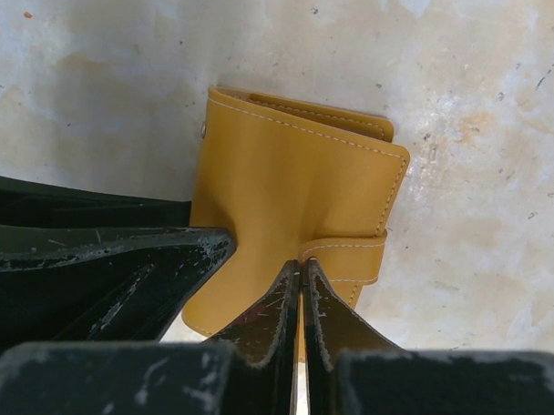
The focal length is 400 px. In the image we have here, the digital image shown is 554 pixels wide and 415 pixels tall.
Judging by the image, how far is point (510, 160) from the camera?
0.508ft

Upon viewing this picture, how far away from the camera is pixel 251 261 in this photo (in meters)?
0.161

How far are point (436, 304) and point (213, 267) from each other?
10.9 centimetres

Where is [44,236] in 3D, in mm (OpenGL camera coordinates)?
(-59, -7, -105)

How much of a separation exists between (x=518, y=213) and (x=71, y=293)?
17.1cm

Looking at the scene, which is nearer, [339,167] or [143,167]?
[339,167]

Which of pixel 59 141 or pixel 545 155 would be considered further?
pixel 59 141

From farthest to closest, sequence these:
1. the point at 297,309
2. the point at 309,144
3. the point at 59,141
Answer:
the point at 59,141 → the point at 309,144 → the point at 297,309

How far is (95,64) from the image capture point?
0.520 ft

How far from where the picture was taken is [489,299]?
18.0 centimetres

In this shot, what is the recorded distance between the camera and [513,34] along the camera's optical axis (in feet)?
0.451

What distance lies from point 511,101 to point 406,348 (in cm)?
12.7

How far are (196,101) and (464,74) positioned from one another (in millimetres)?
104

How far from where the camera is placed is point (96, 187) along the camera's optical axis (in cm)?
17.9

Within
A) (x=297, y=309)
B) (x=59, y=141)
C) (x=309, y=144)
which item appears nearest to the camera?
(x=297, y=309)

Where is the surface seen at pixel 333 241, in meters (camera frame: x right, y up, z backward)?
(0.022, -0.013, -0.151)

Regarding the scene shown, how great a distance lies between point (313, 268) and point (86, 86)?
0.378 feet

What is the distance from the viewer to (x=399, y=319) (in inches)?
7.47

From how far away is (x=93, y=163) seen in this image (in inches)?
6.86

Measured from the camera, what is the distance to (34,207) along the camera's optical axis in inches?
5.17

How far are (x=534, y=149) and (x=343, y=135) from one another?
0.273 ft

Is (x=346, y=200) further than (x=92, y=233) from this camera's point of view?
Yes

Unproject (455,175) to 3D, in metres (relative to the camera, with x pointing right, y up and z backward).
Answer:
(0.075, 0.014, -0.159)
